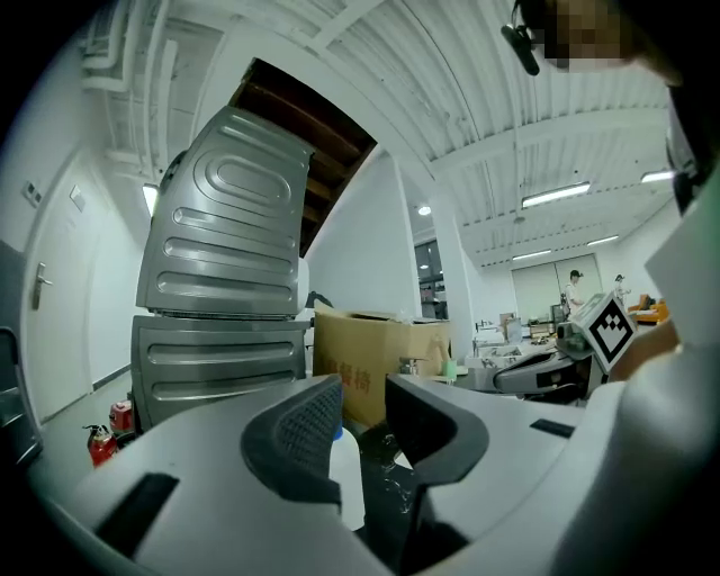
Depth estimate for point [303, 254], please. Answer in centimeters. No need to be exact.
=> 192 centimeters
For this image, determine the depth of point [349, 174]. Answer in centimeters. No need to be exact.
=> 147 centimeters
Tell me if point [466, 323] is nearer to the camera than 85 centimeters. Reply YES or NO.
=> NO
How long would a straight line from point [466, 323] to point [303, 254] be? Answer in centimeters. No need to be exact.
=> 195 centimeters
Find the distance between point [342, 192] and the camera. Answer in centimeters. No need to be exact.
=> 158 centimeters
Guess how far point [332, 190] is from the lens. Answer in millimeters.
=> 1608 millimeters
